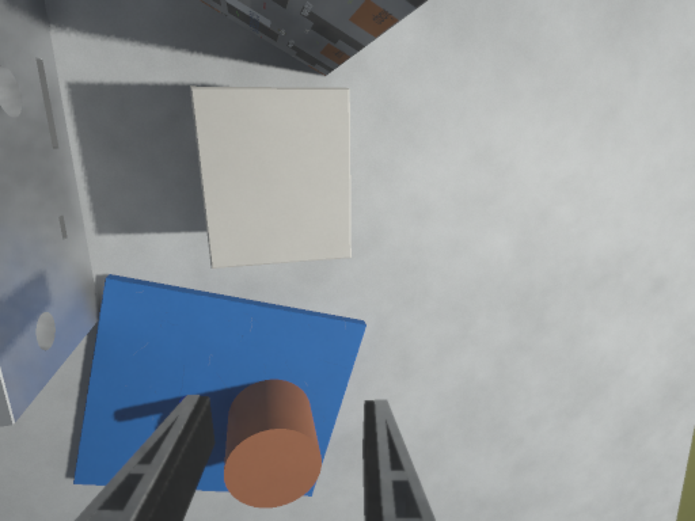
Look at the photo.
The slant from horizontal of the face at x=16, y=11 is 90 deg.
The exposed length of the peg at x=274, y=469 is 0.049 meters.
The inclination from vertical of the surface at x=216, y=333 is 90 deg.
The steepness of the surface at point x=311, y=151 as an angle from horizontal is 0 deg.
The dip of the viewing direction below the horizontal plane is 69 deg.
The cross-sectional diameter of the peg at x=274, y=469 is 0.054 meters.
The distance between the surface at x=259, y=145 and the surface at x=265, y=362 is 0.151 meters.
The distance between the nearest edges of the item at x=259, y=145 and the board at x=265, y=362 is 0.039 meters.
